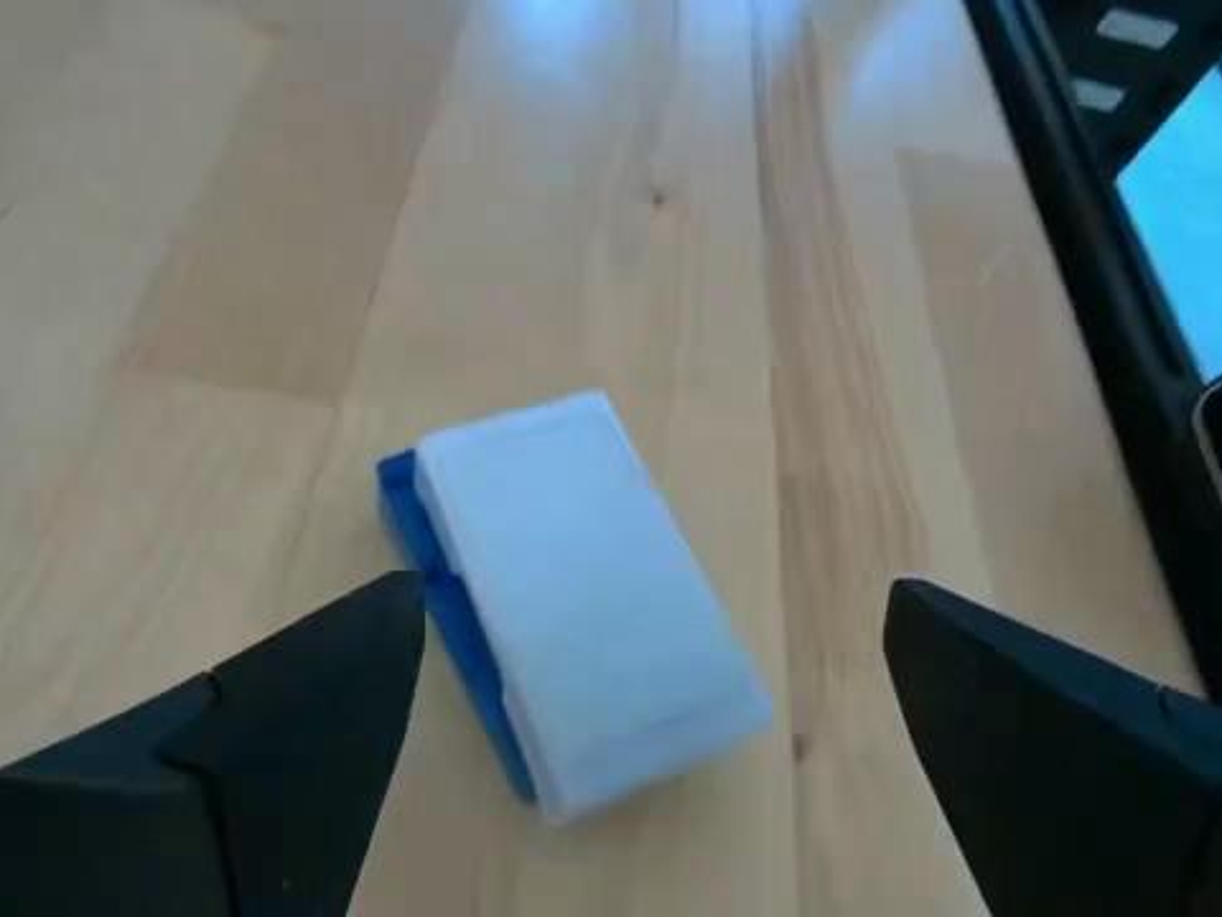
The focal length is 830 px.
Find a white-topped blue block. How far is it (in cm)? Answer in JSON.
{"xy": [637, 696], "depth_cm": 11.6}
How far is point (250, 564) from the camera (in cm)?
15.0
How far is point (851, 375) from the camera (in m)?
0.206
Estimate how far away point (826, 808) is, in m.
0.145
